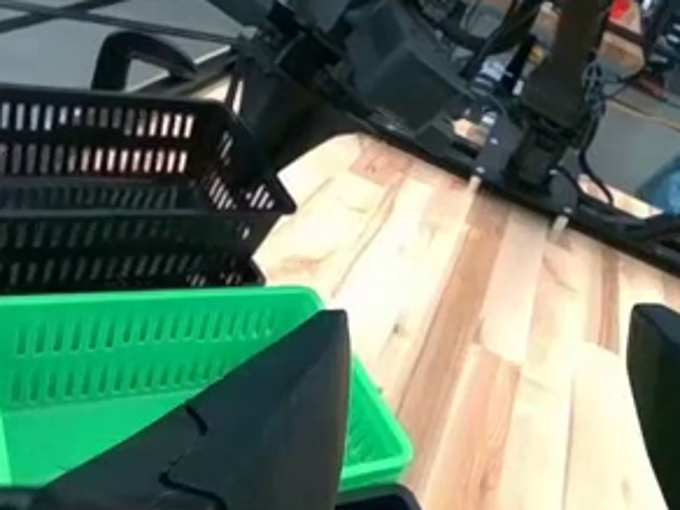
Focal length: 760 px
- the camera and point (557,68) less than 46 centimetres apart? Yes or no?
- no
- how far away is point (352,483) from the camera in this shot
I need it in cm. No need to be exact. Don't use digits.
- thirty centimetres
- Depth estimate for point (620,457), please. I need it in cm. No need to be exact. Don't use digits.
- fifty-four centimetres
- how far away is point (5,22) from the camera in this shot
I need it in cm. No need to be exact. Don't use digits.
- two hundred sixty-six centimetres
